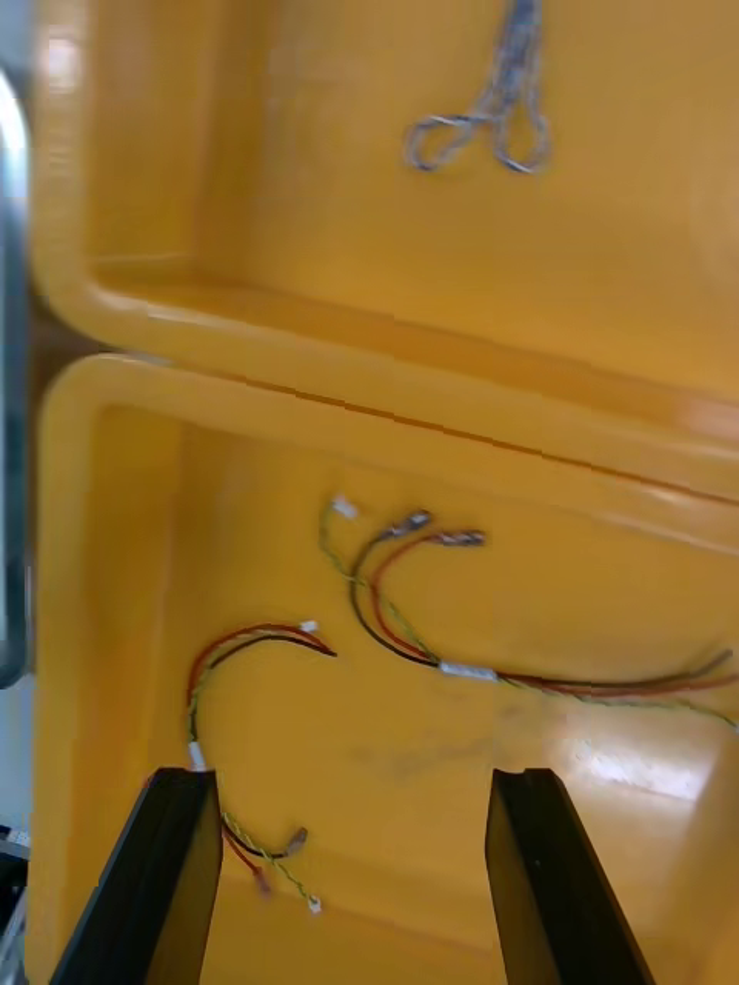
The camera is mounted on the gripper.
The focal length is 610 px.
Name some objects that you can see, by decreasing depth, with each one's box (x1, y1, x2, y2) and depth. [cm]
- wire harness: [186, 622, 337, 914], 27.8 cm
- wire harness: [319, 497, 739, 733], 25.9 cm
- yellow plastic bin: [28, 0, 739, 985], 21.1 cm
- grey cord loop: [405, 0, 551, 174], 18.8 cm

